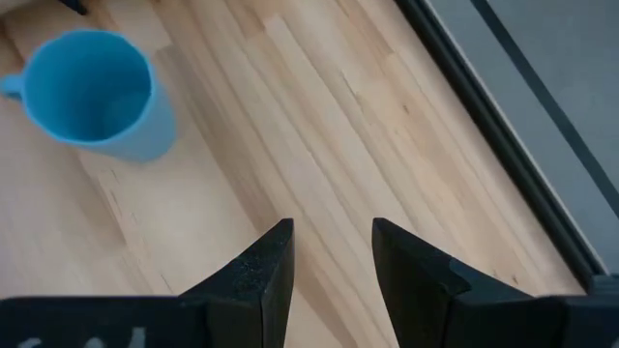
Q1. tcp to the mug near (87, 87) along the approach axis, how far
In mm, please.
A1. 189

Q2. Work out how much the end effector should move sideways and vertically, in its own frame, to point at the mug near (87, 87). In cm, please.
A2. 20.4 left, 3.2 up

